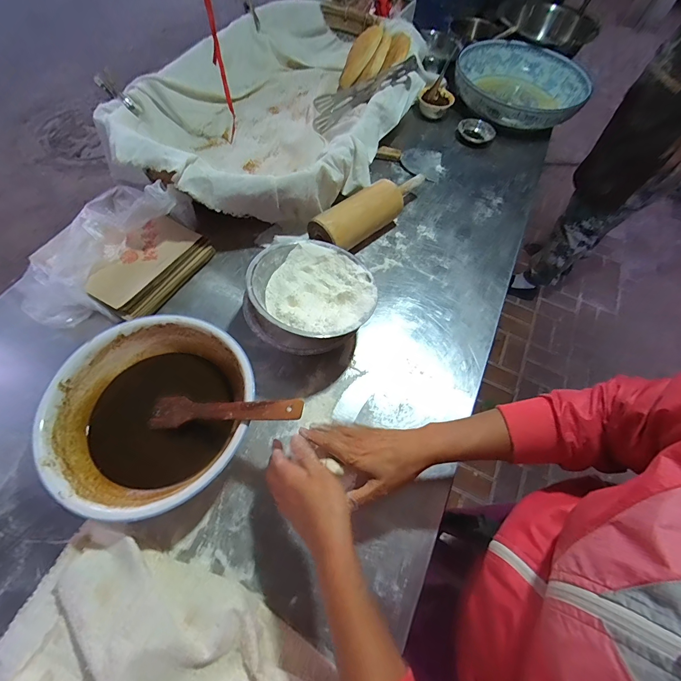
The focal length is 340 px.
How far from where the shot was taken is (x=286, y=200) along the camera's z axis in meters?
0.598

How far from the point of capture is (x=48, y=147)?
1978 mm

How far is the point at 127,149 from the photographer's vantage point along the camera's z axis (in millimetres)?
529

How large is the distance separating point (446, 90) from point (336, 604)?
107.0 centimetres

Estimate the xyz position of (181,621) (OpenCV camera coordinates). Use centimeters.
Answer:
(-16.6, 29.4, 35.7)

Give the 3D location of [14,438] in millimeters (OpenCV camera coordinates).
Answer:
(-450, 136, 473)

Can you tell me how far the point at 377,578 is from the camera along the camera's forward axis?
16.92 inches

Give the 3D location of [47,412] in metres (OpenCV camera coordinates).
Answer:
(-0.357, 0.088, 0.417)

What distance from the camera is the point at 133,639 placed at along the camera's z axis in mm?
334

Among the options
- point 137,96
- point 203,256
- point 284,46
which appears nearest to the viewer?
point 203,256

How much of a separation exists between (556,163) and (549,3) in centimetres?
120.0

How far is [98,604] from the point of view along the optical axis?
1.169ft

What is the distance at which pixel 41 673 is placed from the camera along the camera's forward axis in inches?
13.06

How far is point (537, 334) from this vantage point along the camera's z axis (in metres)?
1.626

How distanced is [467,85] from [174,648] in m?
1.199

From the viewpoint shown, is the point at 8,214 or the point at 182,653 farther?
the point at 8,214

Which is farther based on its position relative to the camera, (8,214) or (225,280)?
(8,214)

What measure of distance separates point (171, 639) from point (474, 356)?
1.787 ft

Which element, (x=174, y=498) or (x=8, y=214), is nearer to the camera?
(x=174, y=498)

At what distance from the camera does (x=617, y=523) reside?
0.222 metres

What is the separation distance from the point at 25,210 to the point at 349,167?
217.3cm

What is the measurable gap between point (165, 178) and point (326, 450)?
49.1 centimetres

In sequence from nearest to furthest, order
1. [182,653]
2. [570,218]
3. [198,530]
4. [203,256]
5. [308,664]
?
1. [182,653]
2. [308,664]
3. [198,530]
4. [203,256]
5. [570,218]
